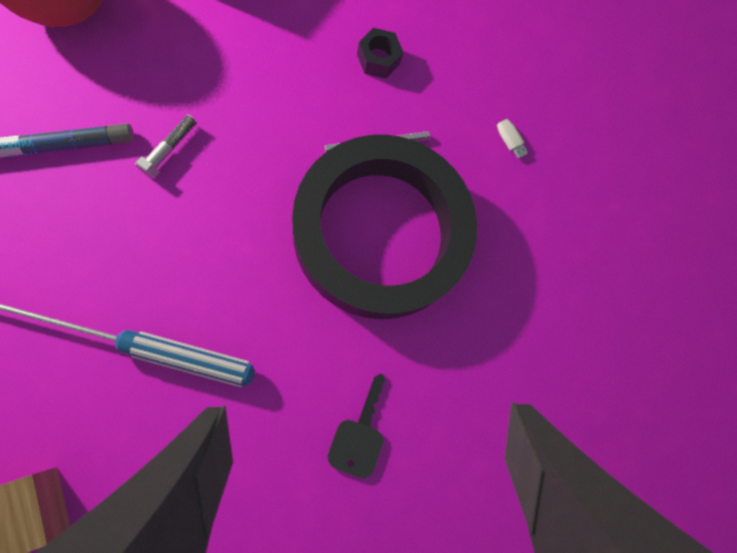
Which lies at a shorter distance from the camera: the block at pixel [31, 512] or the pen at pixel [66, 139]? The block
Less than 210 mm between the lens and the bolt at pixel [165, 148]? No
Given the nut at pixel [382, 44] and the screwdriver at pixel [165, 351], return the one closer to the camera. The screwdriver
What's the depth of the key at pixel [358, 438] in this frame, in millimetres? 287 mm
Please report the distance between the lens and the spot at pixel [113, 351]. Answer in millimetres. 283 mm
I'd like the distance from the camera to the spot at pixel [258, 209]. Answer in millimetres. 312 mm
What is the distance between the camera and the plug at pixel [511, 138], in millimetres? 338 mm
